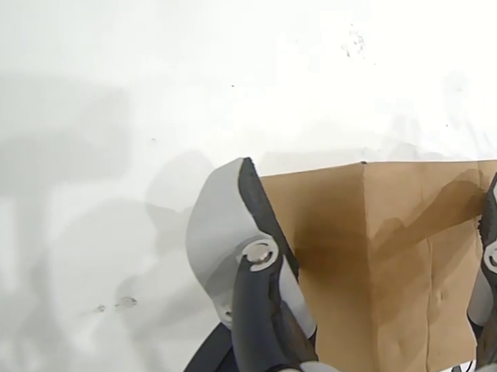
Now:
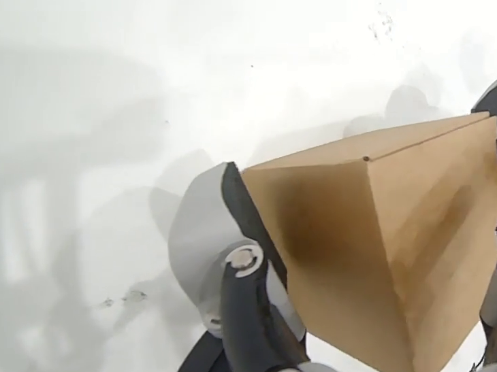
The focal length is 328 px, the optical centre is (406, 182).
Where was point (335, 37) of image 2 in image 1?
[310, 57]
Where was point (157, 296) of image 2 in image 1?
[148, 303]
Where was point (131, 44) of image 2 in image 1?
[120, 69]
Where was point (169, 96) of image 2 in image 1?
[156, 116]
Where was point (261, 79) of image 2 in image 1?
[241, 98]
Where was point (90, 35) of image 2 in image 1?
[82, 62]
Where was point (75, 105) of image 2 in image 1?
[69, 126]
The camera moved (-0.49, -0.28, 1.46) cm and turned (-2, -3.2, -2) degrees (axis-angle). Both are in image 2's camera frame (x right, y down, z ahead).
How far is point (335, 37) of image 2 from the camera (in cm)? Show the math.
In image 1: (310, 57)
Lens distortion: small
With the camera's turn undone = (310, 57) rotated by (2, 3.2, 2) degrees = (333, 43)
Disparity in y = 43 − 37 = 6 px, too small to triangulate
Estimated depth ≈ 18.1 cm
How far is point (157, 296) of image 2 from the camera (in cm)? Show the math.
In image 1: (148, 303)
Lens distortion: too large to triangulate
Estimated depth ≈ 11.8 cm
